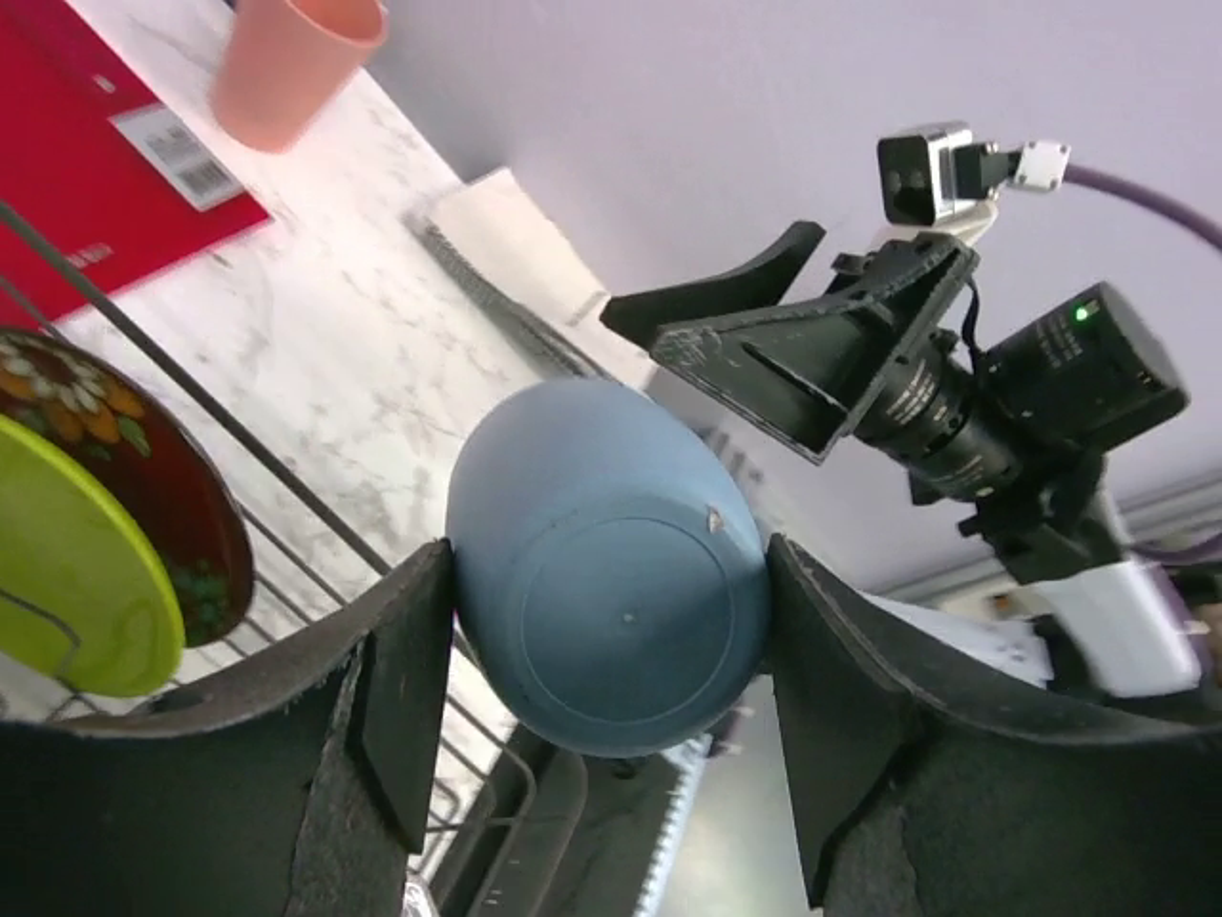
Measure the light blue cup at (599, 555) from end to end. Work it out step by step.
Physical span ≈ 7.8 cm
Edges: (521, 392), (686, 736)
Apparent span = √((686 − 521)² + (736 − 392)²) = 382 px
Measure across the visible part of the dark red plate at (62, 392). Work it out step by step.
Physical span ≈ 13.5 cm
Edges: (22, 331), (246, 610)
Apparent span = √((246 − 22)² + (610 − 331)²) = 358 px
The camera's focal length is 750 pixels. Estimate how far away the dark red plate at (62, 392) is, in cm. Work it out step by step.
Depth = focal length × physical span ÷ apparent span = 750 × 13.5 ÷ 358 = 28.3 cm
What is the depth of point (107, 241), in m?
0.45
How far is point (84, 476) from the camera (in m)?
0.26
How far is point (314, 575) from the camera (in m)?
0.45
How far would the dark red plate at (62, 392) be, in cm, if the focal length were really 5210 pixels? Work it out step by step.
Depth = focal length × physical span ÷ apparent span = 5210 × 13.5 ÷ 358 = 196.5 cm
